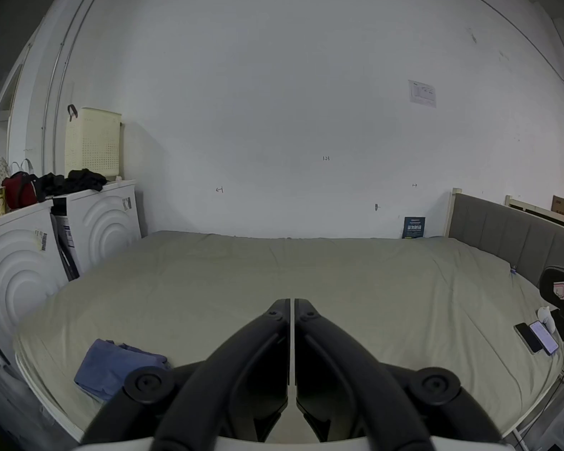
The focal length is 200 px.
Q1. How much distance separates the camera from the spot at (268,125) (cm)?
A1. Around 111.0 cm.

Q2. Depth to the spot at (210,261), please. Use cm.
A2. The depth is 86.4 cm.

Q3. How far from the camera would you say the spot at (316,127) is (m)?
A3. The camera is 1.093 m from the spot at (316,127).

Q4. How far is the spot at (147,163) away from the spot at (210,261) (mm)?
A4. It comes to 956 mm.

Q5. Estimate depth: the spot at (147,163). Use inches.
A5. Estimated at 48.1 in.

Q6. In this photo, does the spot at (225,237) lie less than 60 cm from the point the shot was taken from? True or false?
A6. false

